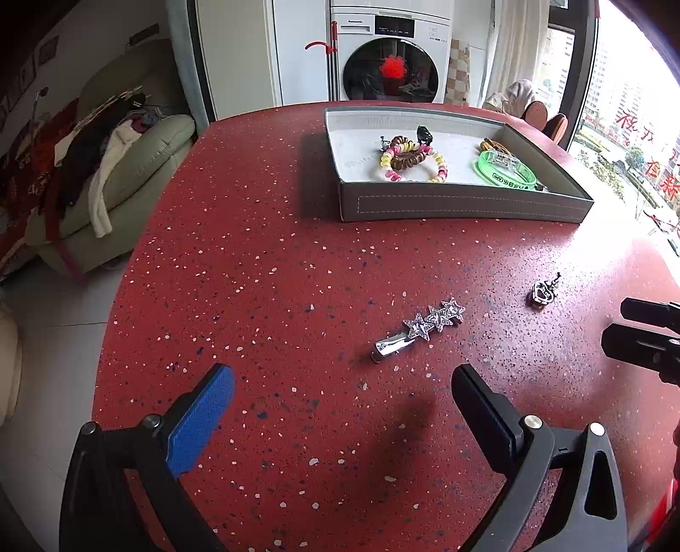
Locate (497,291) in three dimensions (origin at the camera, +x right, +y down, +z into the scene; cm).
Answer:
(10.5, 0.1, 15.6)

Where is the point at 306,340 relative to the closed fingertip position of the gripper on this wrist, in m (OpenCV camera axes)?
(-0.020, -0.007, 0.011)

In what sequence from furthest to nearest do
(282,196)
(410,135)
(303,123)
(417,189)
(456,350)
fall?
(303,123) → (410,135) → (282,196) → (417,189) → (456,350)

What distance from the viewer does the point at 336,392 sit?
0.12 m

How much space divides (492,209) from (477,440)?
187mm

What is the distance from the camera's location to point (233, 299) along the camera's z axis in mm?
159

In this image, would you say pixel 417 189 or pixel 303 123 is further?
pixel 303 123

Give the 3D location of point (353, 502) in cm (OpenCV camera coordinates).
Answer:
(0.5, 9.8, 9.1)

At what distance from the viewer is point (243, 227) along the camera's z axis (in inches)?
7.86

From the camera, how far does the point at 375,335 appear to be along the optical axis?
14.2cm

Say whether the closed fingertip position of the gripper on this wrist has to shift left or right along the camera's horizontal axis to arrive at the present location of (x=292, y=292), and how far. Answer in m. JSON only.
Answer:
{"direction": "left", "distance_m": 0.031}

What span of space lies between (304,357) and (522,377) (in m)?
0.13

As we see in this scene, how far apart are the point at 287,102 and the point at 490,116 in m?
1.07

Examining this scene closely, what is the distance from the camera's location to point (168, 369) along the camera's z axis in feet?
0.43

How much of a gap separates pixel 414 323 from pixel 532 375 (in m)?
0.08

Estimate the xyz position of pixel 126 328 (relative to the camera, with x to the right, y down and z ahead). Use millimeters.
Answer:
(-163, 28, 146)

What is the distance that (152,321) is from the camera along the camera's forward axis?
0.15m

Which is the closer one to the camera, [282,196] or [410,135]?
[282,196]

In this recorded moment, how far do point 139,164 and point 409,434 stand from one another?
0.98 meters

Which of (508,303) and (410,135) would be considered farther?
(410,135)

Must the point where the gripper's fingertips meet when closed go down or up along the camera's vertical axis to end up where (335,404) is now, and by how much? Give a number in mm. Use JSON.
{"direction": "down", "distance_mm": 21}

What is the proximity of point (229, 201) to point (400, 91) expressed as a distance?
1.29m

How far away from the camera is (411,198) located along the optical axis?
0.18 meters

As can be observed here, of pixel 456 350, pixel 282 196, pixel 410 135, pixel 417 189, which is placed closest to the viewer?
pixel 456 350

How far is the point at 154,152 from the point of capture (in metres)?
0.60

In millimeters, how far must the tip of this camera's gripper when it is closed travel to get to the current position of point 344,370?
7

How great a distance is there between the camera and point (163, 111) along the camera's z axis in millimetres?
746
